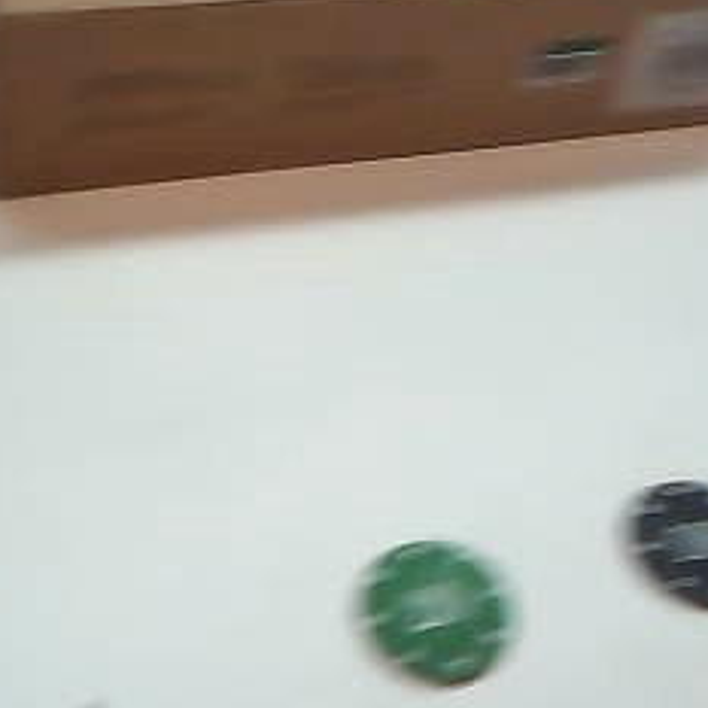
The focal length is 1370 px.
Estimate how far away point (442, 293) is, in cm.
42.5
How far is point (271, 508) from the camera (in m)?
0.361
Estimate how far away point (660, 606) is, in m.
0.351
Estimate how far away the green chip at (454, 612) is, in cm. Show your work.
Physical span ≈ 3.7 cm
Edge pixels: (363, 612), (508, 612)
Span in pixels = 508 − 363 = 145 px
Depth = focal length × physical span / span in pixels = 1370 × 3.7 / 145 = 35.0 cm
